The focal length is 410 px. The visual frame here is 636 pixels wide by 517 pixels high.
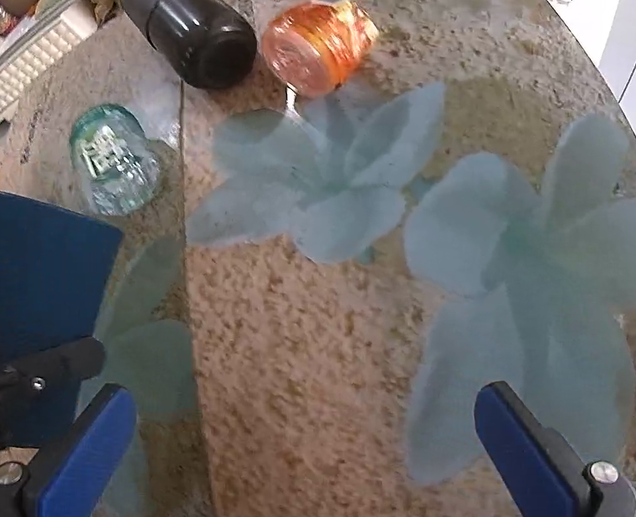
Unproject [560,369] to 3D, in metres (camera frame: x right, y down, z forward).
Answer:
(0.133, 0.060, 0.188)

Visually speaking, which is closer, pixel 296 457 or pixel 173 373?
pixel 296 457

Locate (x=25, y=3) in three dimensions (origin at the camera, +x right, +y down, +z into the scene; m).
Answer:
(-1.545, -1.382, 1.420)

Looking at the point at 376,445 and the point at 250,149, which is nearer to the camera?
the point at 376,445

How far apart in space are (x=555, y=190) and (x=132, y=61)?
0.42m

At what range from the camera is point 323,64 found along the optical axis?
0.23 meters

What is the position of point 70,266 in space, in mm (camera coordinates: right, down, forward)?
(-107, 3, 153)

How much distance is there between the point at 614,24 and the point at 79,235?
81.9 cm

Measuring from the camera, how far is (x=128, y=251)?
0.30 meters

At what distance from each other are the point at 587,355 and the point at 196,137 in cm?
31.3

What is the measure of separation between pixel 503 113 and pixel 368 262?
135mm

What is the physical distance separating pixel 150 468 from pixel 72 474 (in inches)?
8.32

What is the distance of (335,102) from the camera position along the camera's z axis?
0.905 ft

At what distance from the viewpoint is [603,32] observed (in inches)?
34.63

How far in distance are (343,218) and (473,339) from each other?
10.6cm

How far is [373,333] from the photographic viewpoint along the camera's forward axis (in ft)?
0.74

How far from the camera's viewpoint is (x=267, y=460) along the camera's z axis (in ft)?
0.73

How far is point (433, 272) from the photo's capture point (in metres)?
0.22

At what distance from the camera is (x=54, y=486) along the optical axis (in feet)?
0.20

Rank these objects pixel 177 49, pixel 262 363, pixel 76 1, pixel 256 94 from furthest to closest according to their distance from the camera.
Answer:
pixel 76 1 > pixel 256 94 > pixel 177 49 > pixel 262 363

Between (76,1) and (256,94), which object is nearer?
(256,94)

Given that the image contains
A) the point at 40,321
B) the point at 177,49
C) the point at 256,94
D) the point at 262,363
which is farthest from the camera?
the point at 256,94

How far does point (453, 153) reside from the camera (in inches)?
9.44
